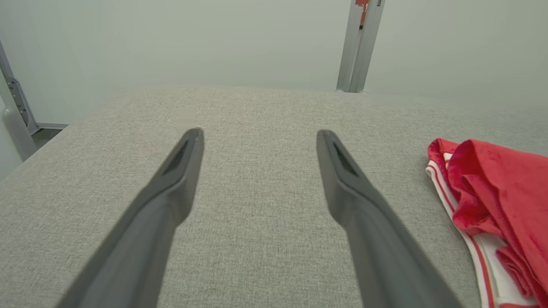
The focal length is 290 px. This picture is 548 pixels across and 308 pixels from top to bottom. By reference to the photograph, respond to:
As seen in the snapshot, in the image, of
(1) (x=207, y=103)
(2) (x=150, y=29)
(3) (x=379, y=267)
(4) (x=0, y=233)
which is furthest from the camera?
(2) (x=150, y=29)

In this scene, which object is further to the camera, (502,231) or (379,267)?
(502,231)

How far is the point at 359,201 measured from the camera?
0.266 ft

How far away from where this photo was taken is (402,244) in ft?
0.228

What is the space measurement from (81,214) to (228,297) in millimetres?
156

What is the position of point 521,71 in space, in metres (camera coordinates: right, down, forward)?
(0.681, -0.226, 0.781)

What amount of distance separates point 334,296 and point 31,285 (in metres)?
0.219

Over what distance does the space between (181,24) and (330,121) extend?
0.536 meters

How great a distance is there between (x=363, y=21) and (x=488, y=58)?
0.359m

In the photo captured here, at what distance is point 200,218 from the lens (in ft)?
0.818

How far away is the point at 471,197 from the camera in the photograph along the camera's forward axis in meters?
0.250

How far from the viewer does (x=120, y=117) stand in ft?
1.277

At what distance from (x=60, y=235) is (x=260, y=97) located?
0.316m

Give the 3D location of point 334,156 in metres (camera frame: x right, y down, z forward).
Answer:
(0.020, 0.001, 0.095)

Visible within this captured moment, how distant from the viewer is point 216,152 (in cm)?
32.1

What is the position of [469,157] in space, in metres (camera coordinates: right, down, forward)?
(0.175, 0.003, 0.264)

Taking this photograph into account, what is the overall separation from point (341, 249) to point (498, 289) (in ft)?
0.361

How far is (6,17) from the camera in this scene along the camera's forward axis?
0.669m

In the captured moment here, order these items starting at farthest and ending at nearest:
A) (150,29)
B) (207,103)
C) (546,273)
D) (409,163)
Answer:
(150,29) > (207,103) > (409,163) > (546,273)

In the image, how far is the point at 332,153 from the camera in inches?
3.81

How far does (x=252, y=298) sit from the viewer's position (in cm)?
20.5

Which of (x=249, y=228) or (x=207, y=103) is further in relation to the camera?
(x=207, y=103)
